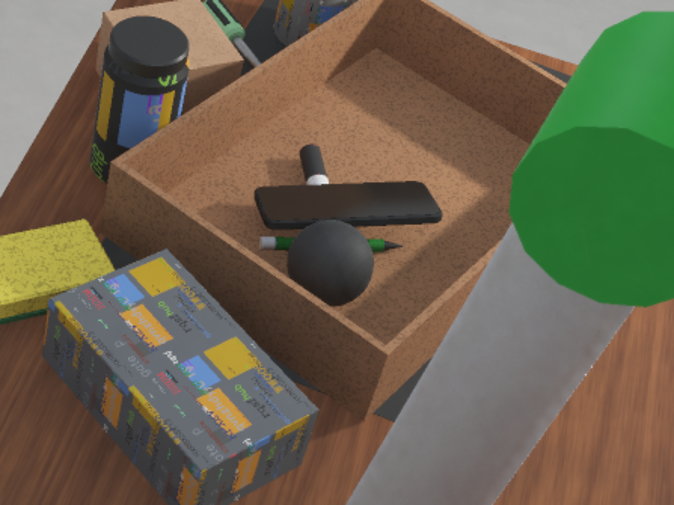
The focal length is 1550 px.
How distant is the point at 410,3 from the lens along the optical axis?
1.409 meters

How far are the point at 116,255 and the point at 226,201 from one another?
113 mm

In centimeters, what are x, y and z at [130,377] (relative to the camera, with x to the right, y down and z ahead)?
(-13.8, 8.4, 103.4)

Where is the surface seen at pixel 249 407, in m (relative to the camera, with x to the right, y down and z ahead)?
(-0.059, 0.104, 1.038)

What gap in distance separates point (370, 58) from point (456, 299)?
365mm

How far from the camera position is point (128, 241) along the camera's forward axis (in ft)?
3.928

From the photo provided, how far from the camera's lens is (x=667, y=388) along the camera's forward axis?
4.031 ft

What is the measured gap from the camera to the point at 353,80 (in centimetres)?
141.6

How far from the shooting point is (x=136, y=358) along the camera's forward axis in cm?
104.7

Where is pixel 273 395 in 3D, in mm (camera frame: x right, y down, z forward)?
(-43, 97, 1050)

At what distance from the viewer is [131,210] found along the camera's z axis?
117.6 cm

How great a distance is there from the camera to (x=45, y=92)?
2579 mm

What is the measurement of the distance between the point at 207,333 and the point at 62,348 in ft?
0.337

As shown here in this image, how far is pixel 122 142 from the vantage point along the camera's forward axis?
1.211m

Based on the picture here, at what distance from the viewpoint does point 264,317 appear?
1.144 m
